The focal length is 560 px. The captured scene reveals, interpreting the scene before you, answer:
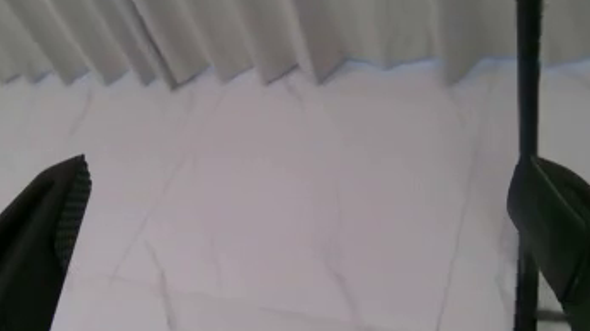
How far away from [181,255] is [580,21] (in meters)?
1.137

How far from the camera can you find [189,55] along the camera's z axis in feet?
6.012

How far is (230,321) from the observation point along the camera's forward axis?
3.999 ft

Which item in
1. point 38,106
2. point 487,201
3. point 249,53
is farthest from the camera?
point 38,106

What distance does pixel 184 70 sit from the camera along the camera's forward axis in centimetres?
187.1

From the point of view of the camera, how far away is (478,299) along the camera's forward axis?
110.4 centimetres

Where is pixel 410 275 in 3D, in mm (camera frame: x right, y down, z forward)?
(245, 237, 1183)

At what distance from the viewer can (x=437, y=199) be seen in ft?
4.275

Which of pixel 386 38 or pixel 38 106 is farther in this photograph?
pixel 38 106

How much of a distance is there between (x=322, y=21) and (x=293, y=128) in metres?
0.317

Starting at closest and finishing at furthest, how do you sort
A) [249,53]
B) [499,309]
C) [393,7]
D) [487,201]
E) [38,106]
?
[499,309]
[487,201]
[393,7]
[249,53]
[38,106]

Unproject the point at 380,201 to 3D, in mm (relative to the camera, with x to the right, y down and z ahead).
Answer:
(203, 88, 1344)

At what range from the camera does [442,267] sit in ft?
3.856

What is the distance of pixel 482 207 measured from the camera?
1.253m

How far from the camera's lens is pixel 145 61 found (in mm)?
1895

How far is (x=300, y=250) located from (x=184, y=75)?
2.842ft

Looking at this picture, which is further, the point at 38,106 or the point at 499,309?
the point at 38,106

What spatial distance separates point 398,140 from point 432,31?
290 millimetres

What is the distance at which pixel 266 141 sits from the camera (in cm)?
160.3

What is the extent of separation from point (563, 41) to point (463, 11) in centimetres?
26.1

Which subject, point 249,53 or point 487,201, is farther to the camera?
point 249,53

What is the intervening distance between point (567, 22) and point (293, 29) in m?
0.697

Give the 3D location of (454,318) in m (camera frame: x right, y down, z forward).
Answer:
(0.313, 0.302, 1.091)
